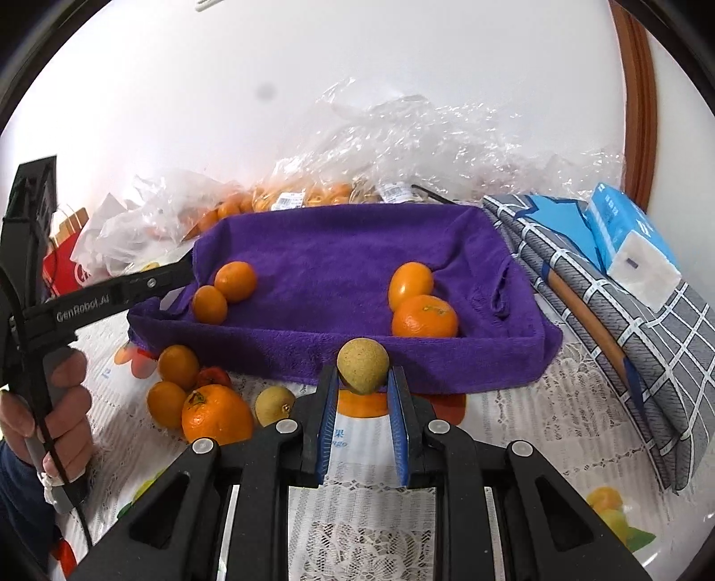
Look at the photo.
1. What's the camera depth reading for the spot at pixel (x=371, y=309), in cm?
Roughly 21.2 centimeters
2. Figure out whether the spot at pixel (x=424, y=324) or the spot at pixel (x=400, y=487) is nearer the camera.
The spot at pixel (x=400, y=487)
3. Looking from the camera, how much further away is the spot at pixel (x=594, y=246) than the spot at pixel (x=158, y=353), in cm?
Roughly 2.9 centimeters
